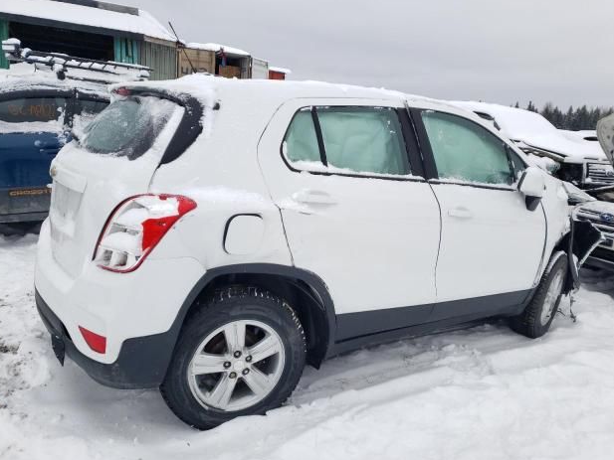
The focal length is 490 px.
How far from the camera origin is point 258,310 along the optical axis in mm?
2429

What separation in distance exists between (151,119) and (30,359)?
5.62ft

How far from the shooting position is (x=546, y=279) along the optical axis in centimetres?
381

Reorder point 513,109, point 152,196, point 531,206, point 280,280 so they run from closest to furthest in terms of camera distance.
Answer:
point 152,196, point 280,280, point 531,206, point 513,109

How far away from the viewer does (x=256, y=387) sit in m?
2.56

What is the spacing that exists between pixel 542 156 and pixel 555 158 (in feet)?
0.81

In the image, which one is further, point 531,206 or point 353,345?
point 531,206

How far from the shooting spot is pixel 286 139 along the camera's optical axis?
2.52 metres

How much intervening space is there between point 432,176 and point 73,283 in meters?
2.07

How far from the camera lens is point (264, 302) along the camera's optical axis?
2449mm

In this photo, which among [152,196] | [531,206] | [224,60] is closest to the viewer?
[152,196]

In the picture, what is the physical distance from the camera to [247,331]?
2.54 m

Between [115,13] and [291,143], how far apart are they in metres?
17.6

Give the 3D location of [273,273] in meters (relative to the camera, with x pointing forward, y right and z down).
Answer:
(2.43, -0.17, 0.22)

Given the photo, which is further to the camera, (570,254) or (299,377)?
(570,254)

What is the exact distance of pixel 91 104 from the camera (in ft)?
18.2

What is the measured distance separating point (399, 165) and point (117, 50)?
16.2 metres

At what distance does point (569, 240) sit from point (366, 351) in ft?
6.52

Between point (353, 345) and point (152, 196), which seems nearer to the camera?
point (152, 196)

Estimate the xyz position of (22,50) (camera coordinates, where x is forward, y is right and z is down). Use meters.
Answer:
(5.66, -3.27, -2.07)

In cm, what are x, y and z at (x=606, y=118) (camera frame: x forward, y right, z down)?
(619, 380, -141)

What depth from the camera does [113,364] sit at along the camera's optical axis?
2171 millimetres

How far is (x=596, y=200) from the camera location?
19.4ft
